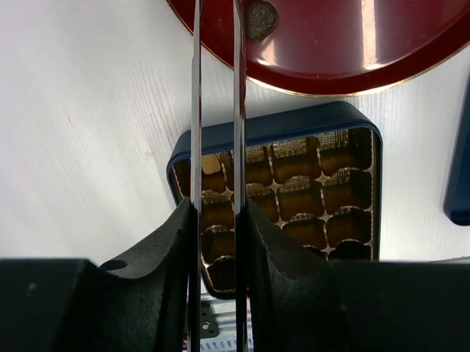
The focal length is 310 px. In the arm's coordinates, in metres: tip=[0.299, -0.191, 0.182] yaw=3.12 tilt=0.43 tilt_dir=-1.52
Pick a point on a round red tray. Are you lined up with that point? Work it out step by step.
Round red tray: at (345, 37)
Spot straight below the gripper: (224, 114)
Gap right in the picture: about 0.102 m
Gap up in the picture: about 0.071 m
Picture right, in the arm's axes = (cos(yaw), sin(yaw)) = (cos(3.12), sin(3.12)) = (-1.000, 0.022)
Picture up, in the arm's axes = (-sin(yaw), cos(yaw)) = (-0.022, -1.000)
Move = gap right * picture right + gap up * picture up = 0.102 * (-1.000, 0.022) + 0.071 * (-0.022, -1.000) = (-0.104, -0.069) m
New position = tip + move = (0.299, -0.191) + (-0.104, -0.069) = (0.195, -0.260) m
Length of the move = sqrt((-0.104)^2 + (-0.069)^2) = 0.125 m
Lined up (within 0.02 m)? 0.125 >= 0.02, so no
